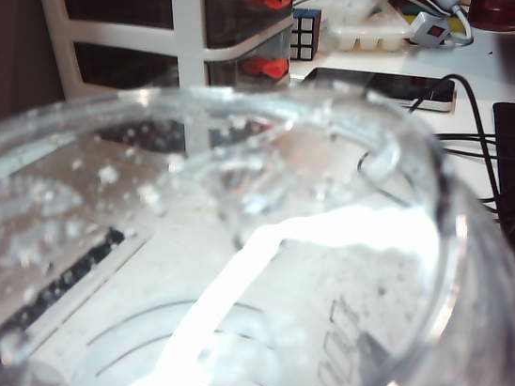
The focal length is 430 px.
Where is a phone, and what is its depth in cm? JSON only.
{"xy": [402, 89], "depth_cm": 46.9}
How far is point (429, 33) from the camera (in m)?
0.609
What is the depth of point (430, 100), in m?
0.440
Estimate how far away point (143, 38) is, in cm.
29.8
